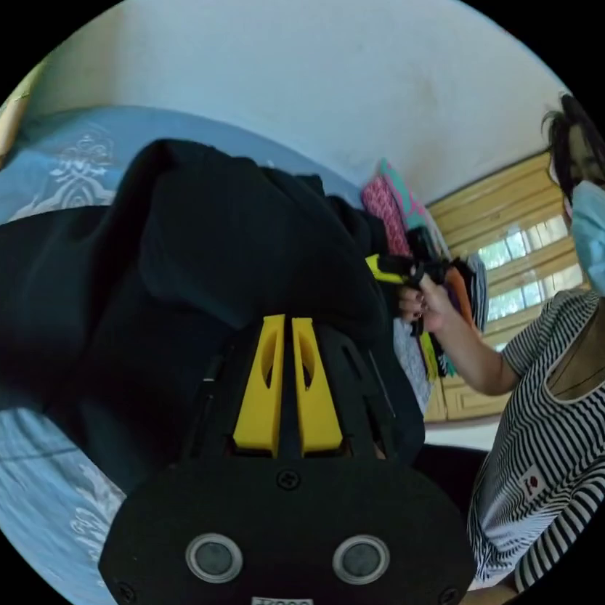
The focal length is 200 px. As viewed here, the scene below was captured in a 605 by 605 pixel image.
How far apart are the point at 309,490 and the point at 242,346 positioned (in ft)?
0.231

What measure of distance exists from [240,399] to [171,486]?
40 mm

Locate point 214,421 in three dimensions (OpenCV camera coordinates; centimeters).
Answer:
(-3.1, 4.2, 6.0)

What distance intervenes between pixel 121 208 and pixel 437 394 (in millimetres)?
2325

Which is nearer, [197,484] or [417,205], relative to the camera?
[197,484]

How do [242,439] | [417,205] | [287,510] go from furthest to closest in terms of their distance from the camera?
[417,205]
[242,439]
[287,510]

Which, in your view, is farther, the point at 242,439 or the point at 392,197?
the point at 392,197

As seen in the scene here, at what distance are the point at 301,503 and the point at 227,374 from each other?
0.193 feet

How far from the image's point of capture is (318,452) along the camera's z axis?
5.7cm

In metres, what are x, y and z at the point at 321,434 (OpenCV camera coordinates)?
(0.007, 0.045, 0.060)

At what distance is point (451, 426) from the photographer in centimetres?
149.4

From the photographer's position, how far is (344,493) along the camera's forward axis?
0.038 meters

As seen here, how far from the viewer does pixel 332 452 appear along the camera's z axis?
0.187 ft

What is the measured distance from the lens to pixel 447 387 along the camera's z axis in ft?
5.145

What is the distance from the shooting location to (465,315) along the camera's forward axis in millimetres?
671

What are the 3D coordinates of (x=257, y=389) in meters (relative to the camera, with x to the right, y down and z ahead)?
(-0.018, 0.034, 0.075)

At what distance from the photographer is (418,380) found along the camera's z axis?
648 mm

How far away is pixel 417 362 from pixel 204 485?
81.8 centimetres

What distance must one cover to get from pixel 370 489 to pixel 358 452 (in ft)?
0.048

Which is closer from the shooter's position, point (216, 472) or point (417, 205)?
point (216, 472)

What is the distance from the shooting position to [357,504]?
3.5 cm

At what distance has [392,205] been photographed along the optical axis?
2.430 ft

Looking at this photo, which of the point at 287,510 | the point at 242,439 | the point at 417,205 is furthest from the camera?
the point at 417,205
